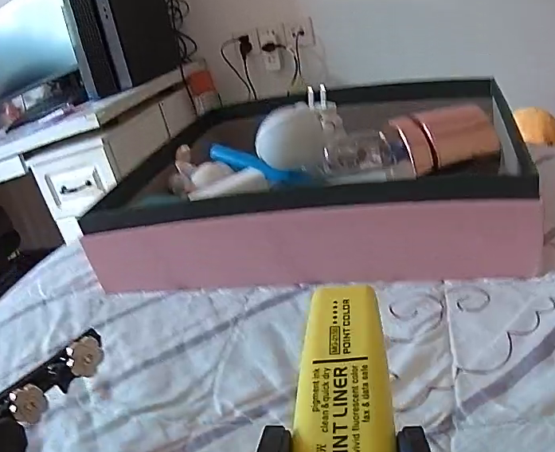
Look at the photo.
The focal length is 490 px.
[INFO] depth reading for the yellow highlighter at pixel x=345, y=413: 0.111 m
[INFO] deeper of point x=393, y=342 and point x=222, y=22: Point x=222, y=22
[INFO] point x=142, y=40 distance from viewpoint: 1.303 m
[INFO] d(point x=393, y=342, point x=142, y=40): 1.316 m
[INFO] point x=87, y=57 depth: 1.249 m
